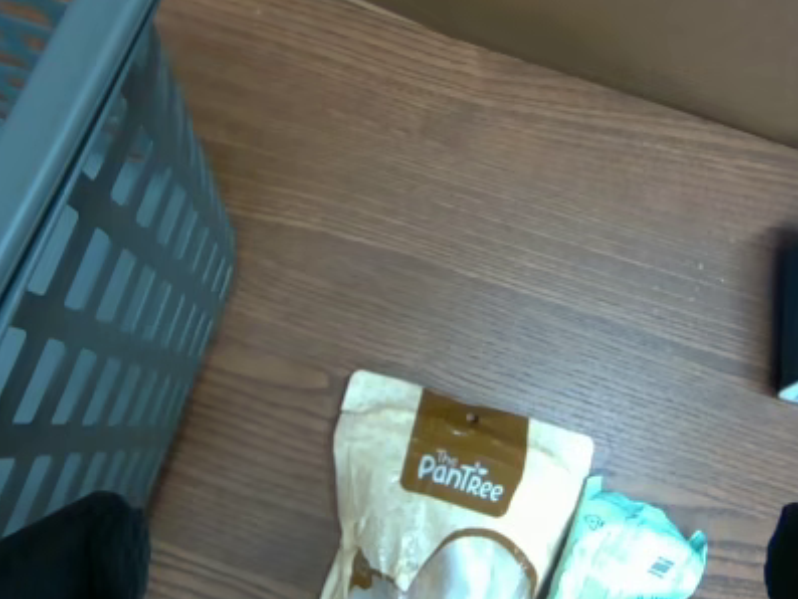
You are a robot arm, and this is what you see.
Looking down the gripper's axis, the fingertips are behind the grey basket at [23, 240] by 0.069 meters.
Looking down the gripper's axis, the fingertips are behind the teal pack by 0.197 meters.
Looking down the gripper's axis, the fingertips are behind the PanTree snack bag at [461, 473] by 0.217 meters.
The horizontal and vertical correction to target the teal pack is 0.103 meters to the right and 0.229 meters down.
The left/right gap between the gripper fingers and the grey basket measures 0.098 meters to the left.
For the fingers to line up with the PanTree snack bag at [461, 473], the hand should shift 0.005 meters to the right.
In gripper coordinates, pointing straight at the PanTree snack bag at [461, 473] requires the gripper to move down.
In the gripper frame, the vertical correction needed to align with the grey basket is 0.019 meters up.
